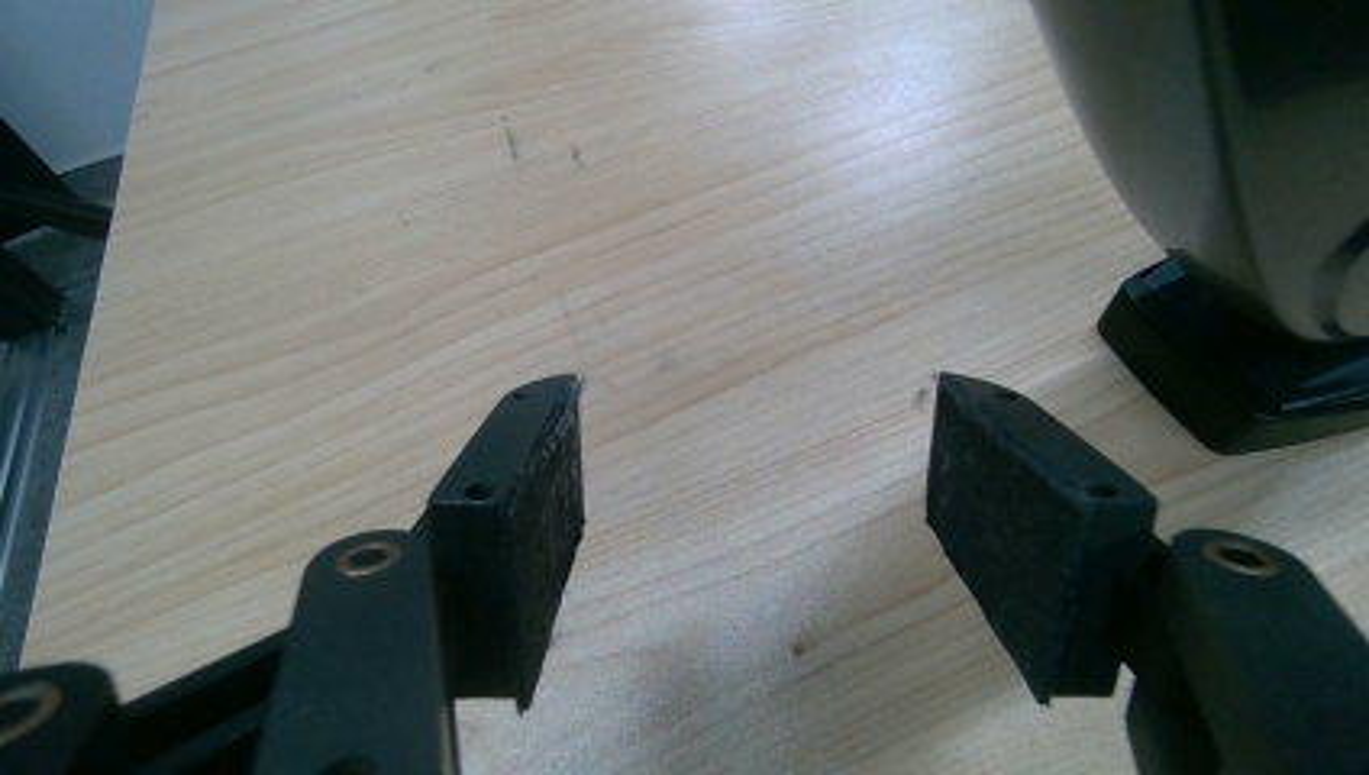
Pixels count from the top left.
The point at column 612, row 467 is 0.000 m above the table.
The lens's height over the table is 0.151 m.
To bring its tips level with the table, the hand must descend 0.054 m.
